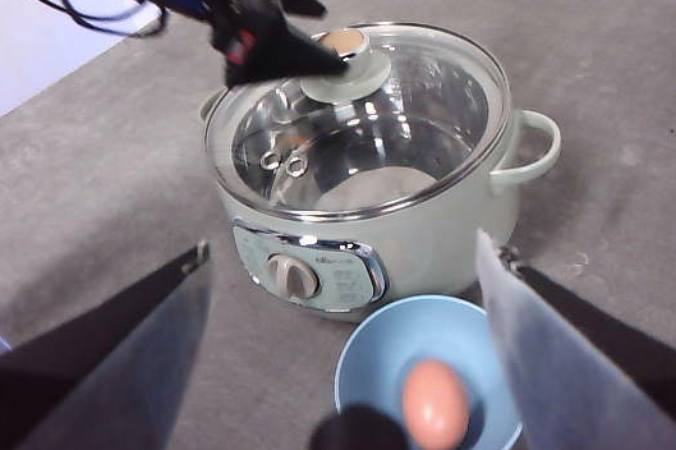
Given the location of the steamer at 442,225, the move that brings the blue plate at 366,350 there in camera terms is 5.1 cm right, 8.7 cm up and 0.9 cm back.
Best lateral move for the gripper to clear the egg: left.
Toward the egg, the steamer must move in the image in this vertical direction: down.
